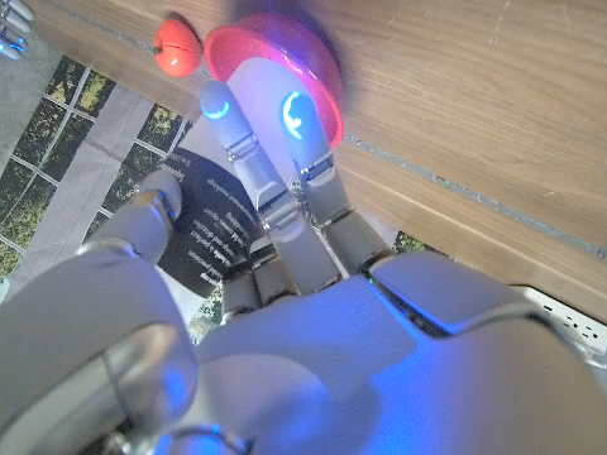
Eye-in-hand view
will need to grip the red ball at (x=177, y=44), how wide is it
~0.057 metres

